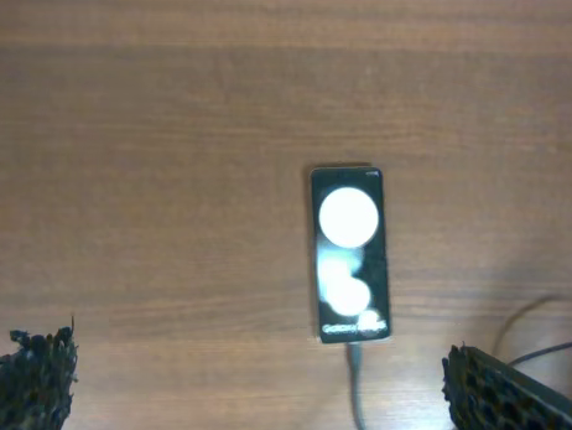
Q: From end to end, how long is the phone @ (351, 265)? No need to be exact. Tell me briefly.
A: 17 cm end to end.
